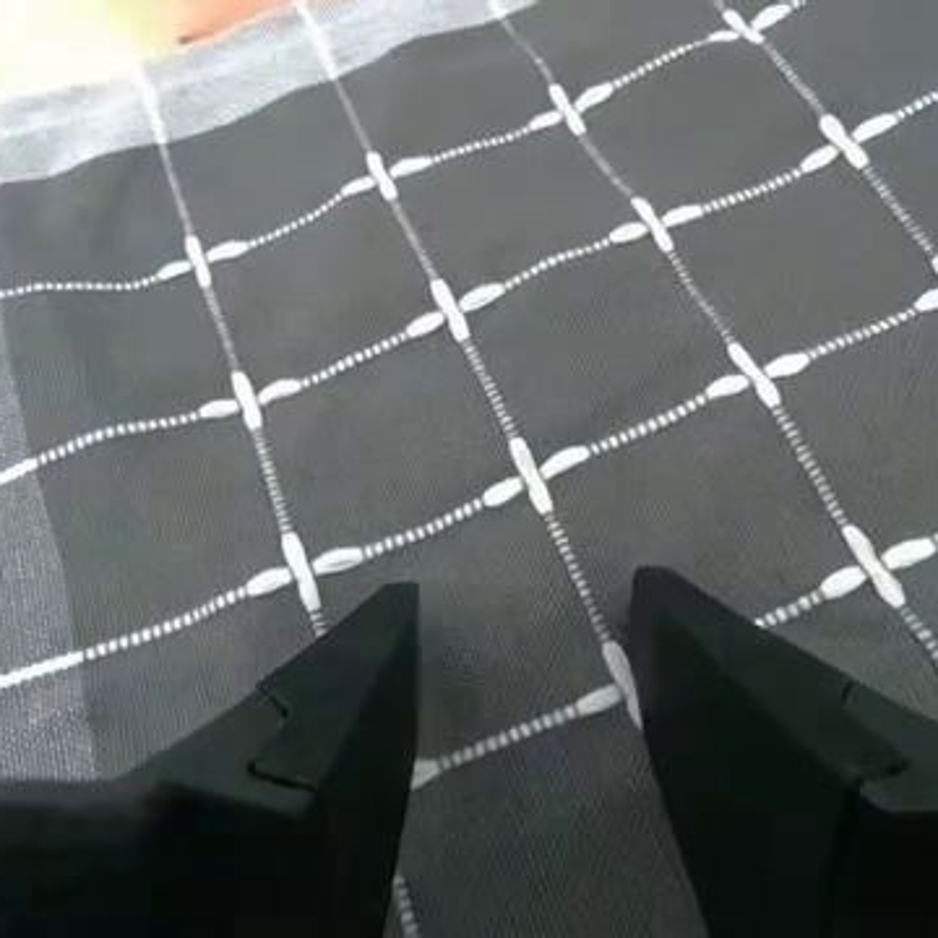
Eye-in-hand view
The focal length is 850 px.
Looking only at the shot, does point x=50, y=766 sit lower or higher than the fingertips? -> Lower.
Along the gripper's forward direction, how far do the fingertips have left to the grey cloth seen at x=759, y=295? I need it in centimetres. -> 4.0 cm.
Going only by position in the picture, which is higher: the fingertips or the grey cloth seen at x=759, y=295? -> The grey cloth seen at x=759, y=295.
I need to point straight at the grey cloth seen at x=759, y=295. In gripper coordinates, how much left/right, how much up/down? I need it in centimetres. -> 3.9 cm right, 3.7 cm up.
